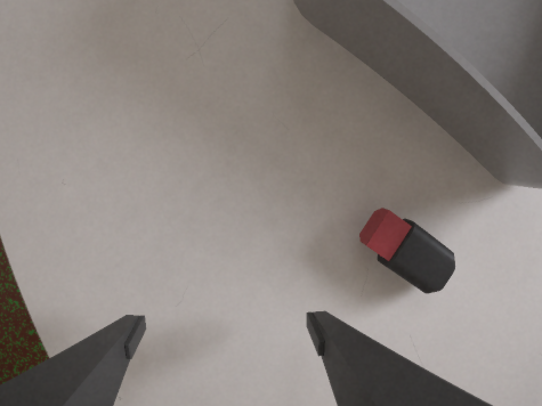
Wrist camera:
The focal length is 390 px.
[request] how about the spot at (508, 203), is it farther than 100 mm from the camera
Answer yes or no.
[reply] Yes
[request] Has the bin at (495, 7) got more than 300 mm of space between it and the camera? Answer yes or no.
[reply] No
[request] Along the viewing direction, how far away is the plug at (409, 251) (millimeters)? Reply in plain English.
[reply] The distance from the camera to the plug at (409, 251) is 157 mm.
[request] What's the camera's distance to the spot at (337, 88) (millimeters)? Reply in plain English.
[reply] The depth at the spot at (337, 88) is 163 mm.
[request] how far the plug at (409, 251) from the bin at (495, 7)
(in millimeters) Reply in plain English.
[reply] The vector from the plug at (409, 251) to the bin at (495, 7) has a length of 138 mm.
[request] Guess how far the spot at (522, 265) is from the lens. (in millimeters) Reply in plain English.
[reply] Measured from the camera, the spot at (522, 265) is 184 mm away.
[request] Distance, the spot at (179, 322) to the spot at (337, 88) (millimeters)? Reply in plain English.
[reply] From the spot at (179, 322) to the spot at (337, 88) it is 127 mm.
